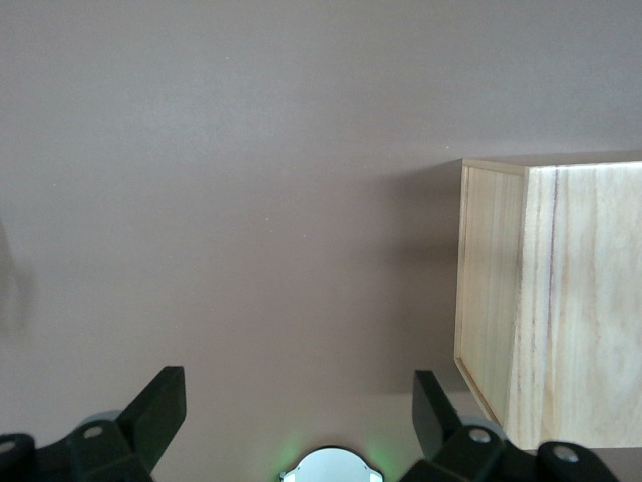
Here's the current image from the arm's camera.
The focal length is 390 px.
* **the box at column 562, row 300 distance from lens:** 0.430 m
* **the point at column 456, row 272 distance from viewpoint:** 0.642 m
* **camera distance the point at column 429, row 111 minus the point at column 53, row 459:** 0.485 m
* **the point at column 382, row 190 distance from lens:** 0.614 m
